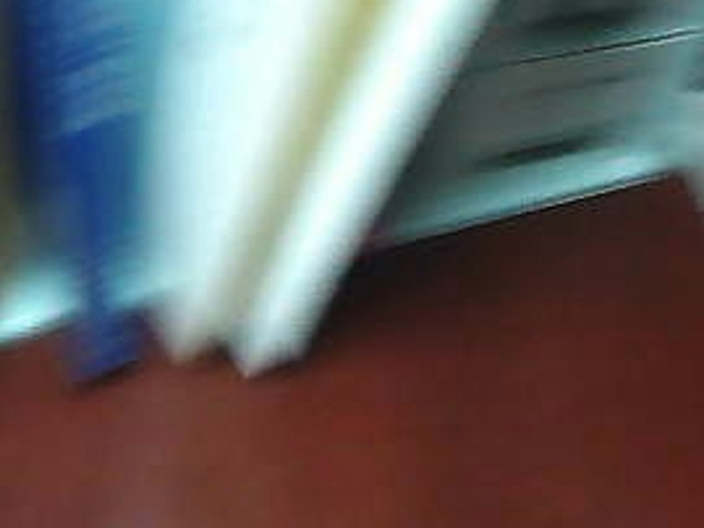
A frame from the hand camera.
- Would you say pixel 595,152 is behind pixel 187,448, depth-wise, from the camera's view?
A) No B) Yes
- B
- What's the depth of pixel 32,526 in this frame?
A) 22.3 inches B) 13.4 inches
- B
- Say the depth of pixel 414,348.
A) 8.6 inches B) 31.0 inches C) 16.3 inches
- C
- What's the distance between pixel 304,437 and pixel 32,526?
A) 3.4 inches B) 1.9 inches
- A
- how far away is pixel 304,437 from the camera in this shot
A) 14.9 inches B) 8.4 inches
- A
